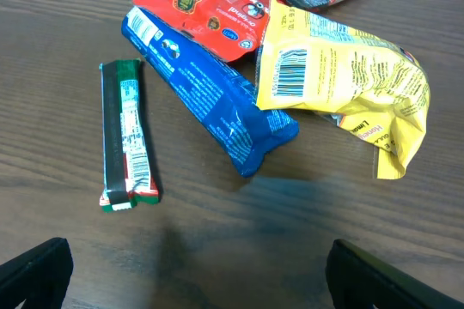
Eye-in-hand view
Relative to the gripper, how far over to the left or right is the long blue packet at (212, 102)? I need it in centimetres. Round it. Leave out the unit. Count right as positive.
+1
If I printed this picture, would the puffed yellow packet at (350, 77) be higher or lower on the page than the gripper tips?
Higher
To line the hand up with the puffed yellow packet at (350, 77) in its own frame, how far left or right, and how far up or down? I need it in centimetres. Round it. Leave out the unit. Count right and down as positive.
+10, -4
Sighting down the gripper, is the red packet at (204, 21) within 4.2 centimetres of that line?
Nope
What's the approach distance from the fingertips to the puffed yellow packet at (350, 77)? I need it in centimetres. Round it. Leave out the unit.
11
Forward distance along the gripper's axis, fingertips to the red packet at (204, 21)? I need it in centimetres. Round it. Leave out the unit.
17
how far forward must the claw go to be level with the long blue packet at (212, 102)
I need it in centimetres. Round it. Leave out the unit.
12
